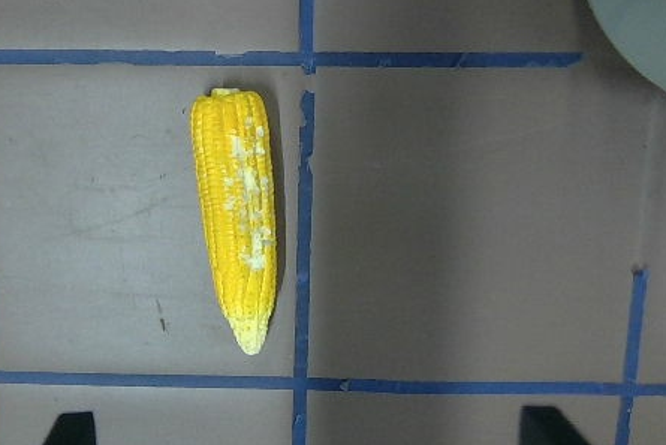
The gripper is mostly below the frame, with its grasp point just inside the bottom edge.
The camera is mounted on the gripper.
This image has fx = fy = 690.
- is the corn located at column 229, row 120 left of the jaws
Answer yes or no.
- Yes
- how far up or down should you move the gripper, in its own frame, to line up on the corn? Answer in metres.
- Up: 0.062 m
